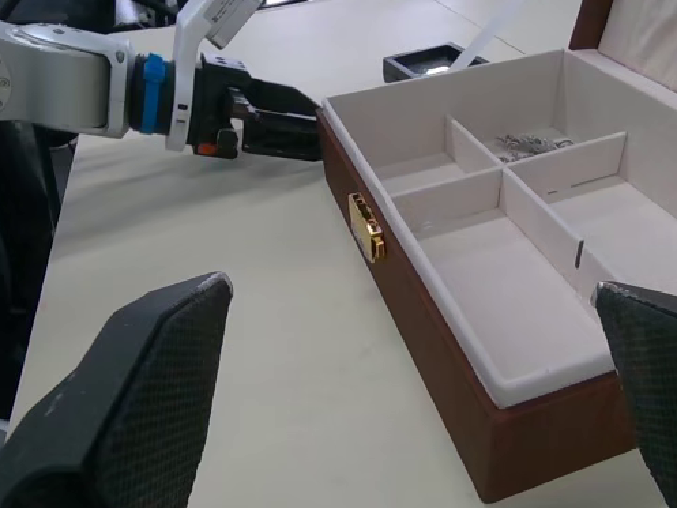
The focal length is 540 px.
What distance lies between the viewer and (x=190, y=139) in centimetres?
34.0

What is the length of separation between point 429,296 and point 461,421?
4.3 cm

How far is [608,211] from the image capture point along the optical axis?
10.91 inches

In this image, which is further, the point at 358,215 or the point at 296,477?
the point at 358,215

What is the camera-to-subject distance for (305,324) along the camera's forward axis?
245mm

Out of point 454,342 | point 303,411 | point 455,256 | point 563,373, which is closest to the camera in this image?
point 563,373

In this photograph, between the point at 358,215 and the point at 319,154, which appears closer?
the point at 358,215

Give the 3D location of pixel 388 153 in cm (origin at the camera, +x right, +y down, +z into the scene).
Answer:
(3.1, -6.2, 32.7)

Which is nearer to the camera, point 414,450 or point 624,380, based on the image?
point 624,380

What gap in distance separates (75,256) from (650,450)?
1.006 ft

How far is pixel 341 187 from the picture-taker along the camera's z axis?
29.4cm

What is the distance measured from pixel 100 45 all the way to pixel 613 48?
31.2cm

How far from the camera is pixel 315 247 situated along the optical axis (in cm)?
29.0

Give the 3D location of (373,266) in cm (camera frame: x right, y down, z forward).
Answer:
(1.7, 0.6, 25.5)

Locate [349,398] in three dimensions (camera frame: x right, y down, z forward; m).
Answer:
(0.005, 0.057, 0.211)

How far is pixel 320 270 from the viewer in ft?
0.90

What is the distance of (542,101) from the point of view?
337mm

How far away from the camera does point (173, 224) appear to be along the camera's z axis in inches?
12.78

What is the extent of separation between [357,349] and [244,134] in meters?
0.17

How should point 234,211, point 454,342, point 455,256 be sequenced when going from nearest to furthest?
point 454,342 → point 455,256 → point 234,211

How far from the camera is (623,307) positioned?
0.09m

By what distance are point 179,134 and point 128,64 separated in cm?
4.8
